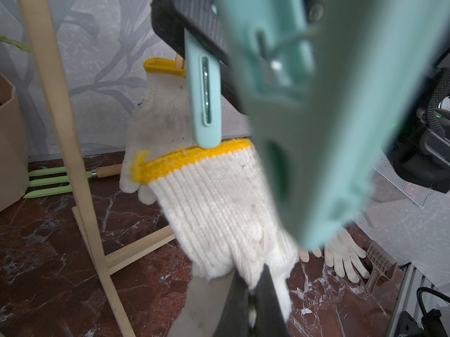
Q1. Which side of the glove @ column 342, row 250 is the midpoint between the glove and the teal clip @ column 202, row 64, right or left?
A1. left

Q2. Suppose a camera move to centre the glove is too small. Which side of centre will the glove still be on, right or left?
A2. right

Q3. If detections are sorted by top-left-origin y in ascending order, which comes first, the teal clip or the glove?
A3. the teal clip

